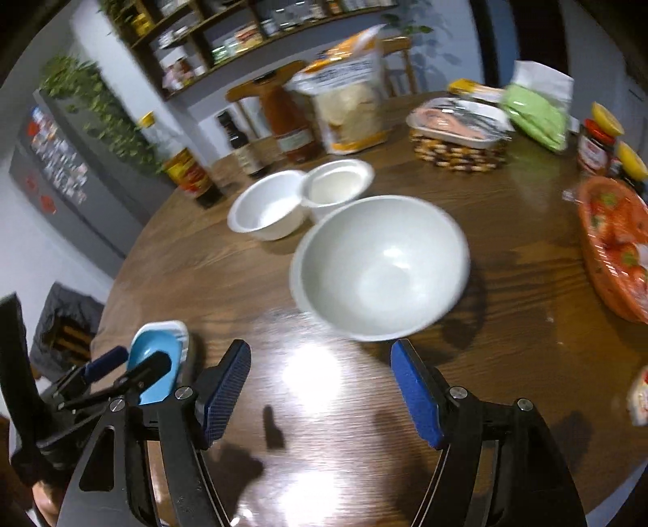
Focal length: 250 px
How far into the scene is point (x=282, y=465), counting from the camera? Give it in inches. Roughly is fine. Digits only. 7
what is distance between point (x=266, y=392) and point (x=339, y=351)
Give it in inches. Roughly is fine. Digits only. 3
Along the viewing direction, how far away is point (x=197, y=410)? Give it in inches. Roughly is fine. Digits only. 3
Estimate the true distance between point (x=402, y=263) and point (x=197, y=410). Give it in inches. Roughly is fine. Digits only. 8
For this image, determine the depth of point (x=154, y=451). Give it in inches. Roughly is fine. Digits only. 9
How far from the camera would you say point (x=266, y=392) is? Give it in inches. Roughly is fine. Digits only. 9
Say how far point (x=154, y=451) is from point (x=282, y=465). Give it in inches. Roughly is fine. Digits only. 8
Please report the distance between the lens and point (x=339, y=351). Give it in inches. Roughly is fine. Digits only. 9
